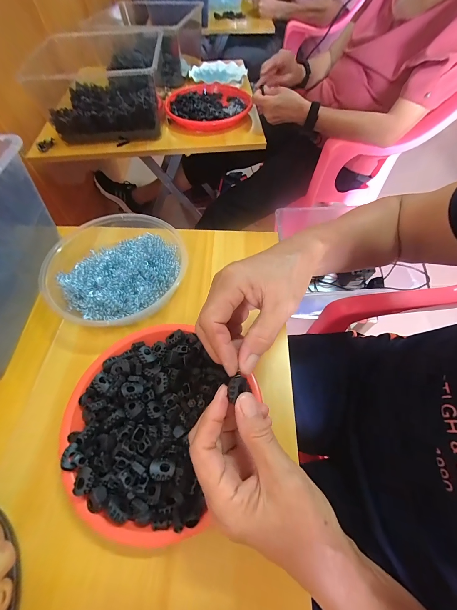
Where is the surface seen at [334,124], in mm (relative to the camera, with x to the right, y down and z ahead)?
(250, -424, 599)

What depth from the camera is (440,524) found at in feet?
0.897

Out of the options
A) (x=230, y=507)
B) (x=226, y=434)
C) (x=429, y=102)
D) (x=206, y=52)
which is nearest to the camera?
(x=230, y=507)

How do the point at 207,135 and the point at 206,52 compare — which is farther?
the point at 206,52

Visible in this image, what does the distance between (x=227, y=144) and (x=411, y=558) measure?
2.624 feet

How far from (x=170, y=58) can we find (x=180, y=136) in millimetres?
461

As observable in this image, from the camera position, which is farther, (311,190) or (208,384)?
(311,190)

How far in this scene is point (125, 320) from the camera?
30.6cm

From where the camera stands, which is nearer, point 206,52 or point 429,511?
point 429,511

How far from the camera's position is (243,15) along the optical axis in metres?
1.264

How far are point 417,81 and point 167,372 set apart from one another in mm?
767

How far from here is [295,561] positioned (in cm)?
16.0

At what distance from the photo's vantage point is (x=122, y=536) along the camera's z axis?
8.26 inches

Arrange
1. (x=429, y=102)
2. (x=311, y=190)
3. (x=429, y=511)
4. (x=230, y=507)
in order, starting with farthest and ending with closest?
(x=311, y=190)
(x=429, y=102)
(x=429, y=511)
(x=230, y=507)

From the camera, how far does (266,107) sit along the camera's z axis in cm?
61.2

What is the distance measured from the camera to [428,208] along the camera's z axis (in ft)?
0.971

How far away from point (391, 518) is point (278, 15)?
5.953 feet

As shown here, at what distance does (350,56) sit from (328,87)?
73mm

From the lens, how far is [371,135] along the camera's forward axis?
0.619m

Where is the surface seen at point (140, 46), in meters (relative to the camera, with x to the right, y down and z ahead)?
(-0.279, -0.817, 0.805)

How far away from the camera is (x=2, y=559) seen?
0.208 metres

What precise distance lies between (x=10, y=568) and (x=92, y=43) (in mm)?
1327

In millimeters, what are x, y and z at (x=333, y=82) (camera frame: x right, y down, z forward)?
(284, -604, 691)
